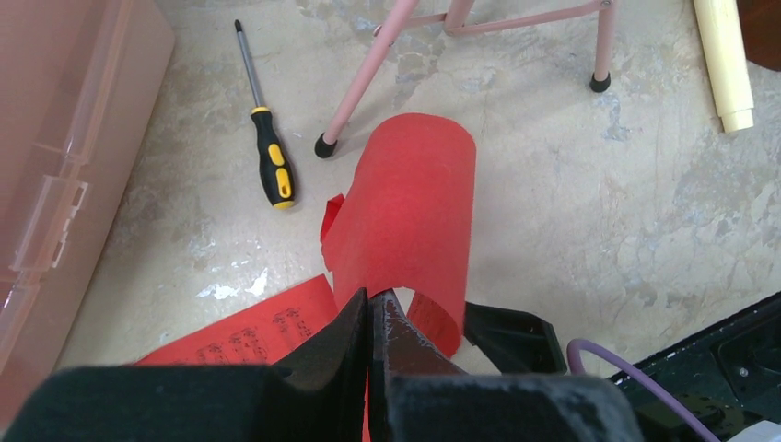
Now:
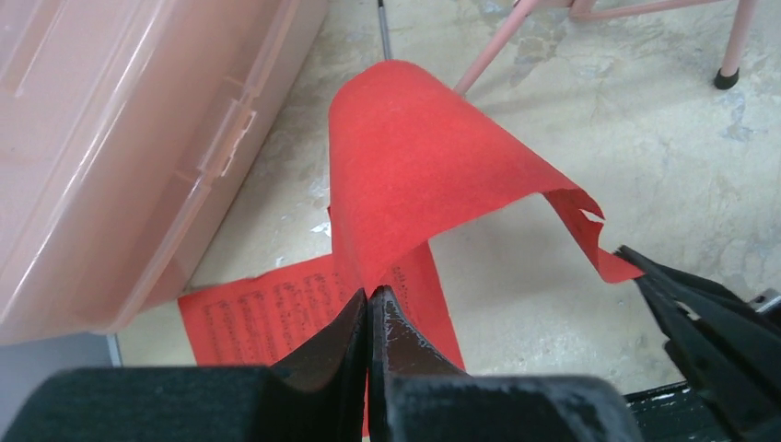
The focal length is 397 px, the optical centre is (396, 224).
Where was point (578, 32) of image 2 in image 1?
[457, 45]
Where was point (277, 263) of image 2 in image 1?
[162, 340]
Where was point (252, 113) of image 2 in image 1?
[83, 185]
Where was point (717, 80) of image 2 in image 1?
[593, 84]
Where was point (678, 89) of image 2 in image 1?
[559, 95]
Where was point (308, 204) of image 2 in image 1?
[189, 267]
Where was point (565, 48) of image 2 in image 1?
[446, 62]
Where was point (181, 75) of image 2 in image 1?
out of view
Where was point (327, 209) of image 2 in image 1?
[211, 269]
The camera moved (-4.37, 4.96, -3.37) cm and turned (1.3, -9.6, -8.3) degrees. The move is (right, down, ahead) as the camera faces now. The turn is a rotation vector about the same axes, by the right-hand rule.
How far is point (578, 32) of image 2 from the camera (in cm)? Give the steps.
Match in image 1: (457, 45)
Lens distortion: small
With the camera's turn undone = (457, 45) rotated by (-1.3, 9.6, 8.3) degrees = (552, 64)
Disparity in y = 64 - 32 = 32 px
Pixels from centre = 64 - 224 = -160 px
Depth = (focal length * move down - pixels from centre * move ahead) / disparity = (397 * 4.96 - (-160) * (-3.37)) / 32 = (1969.12 - 539.2) / 32 = 1429.92 / 32 = 44.7 cm
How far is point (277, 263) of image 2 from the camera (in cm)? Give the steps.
Match in image 1: (162, 340)
Lens distortion: small
With the camera's turn undone = (162, 340) rotated by (-1.3, 9.6, 8.3) degrees = (230, 312)
Disparity in y = 312 - 263 = 49 px
Pixels from centre = 312 - 224 = 88 px
Depth = (focal length * move down - pixels from centre * move ahead) / disparity = (397 * 4.96 - 88 * (-3.37)) / 49 = (1969.12 - (-296.56)) / 49 = 2265.68 / 49 = 46.2 cm
